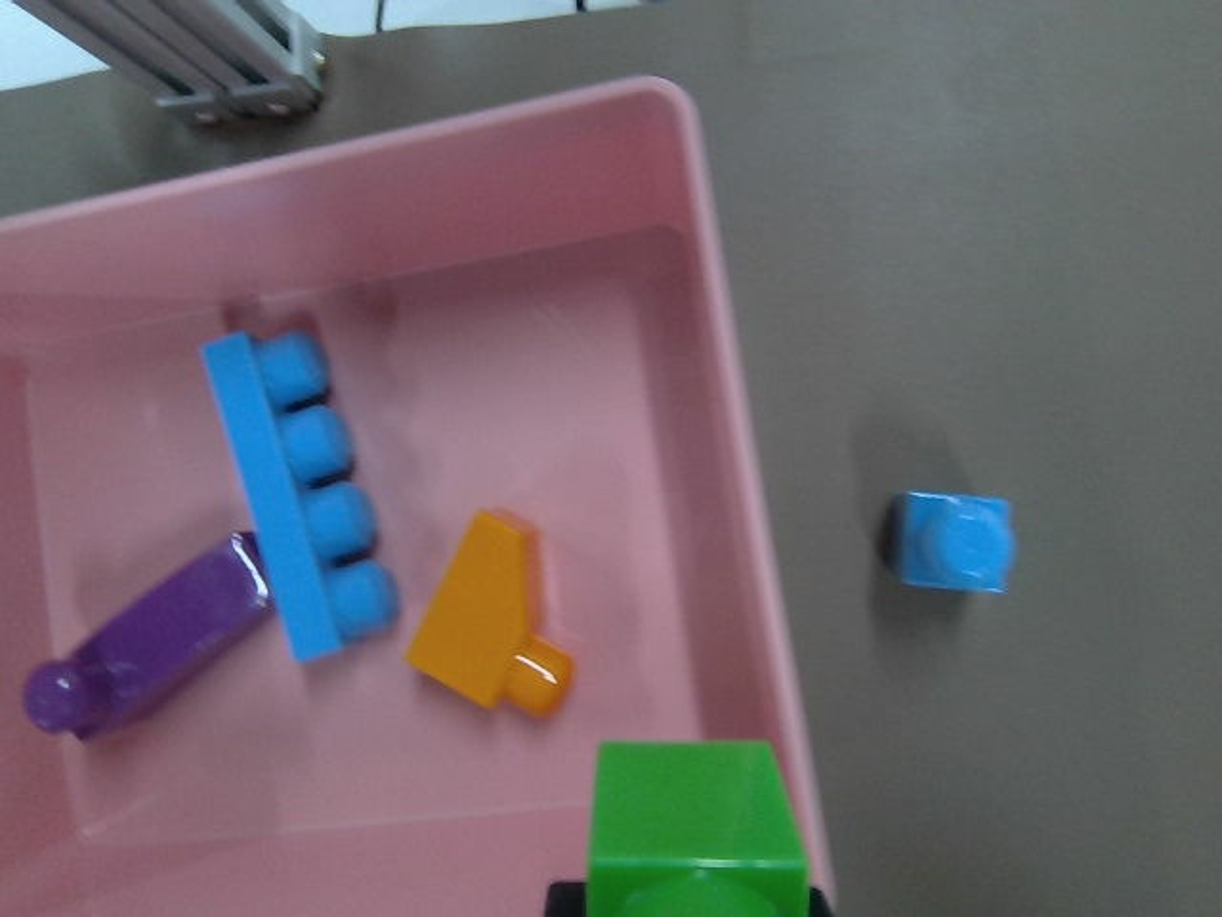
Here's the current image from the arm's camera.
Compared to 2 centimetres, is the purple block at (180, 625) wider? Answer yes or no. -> yes
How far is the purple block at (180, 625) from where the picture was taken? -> 34.1 centimetres or so.
